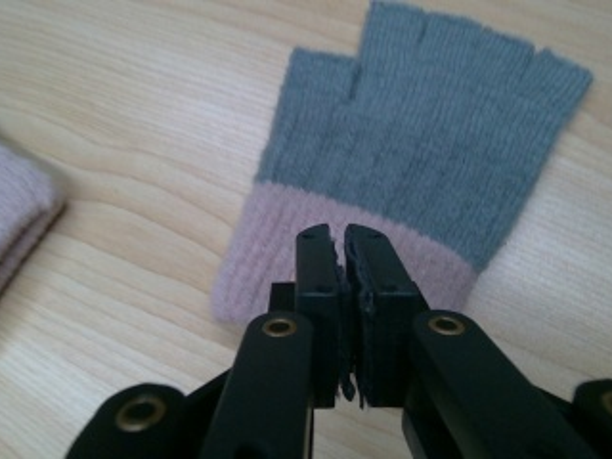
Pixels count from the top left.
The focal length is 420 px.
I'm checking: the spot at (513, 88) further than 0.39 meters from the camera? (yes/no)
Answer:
no
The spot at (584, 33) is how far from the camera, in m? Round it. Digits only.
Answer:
0.18
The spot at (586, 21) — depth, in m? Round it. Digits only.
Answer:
0.18
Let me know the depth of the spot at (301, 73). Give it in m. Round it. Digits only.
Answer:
0.18
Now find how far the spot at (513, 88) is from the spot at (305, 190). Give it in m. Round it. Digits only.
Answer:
0.10
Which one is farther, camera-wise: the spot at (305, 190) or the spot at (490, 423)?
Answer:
spot at (305, 190)
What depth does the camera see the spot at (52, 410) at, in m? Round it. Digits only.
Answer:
0.15
